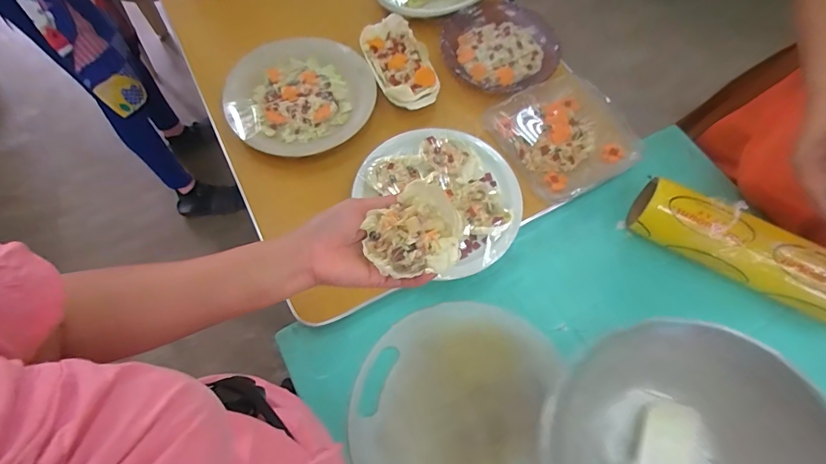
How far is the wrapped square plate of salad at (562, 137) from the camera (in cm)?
67.0
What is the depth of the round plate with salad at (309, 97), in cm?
69.6
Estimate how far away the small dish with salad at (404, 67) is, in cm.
70.5
